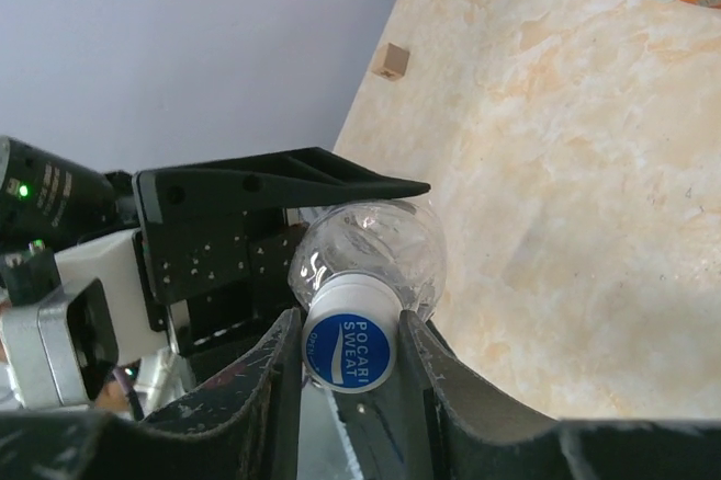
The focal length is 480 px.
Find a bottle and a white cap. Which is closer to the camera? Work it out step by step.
Bottle: pixel (368, 237), depth ≈ 17.9 cm
White cap: pixel (348, 332), depth ≈ 12.2 cm
Depths: 12.2 < 17.9
Answer: white cap
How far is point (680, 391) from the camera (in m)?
0.23
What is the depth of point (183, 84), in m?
0.67
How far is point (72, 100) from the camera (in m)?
0.64
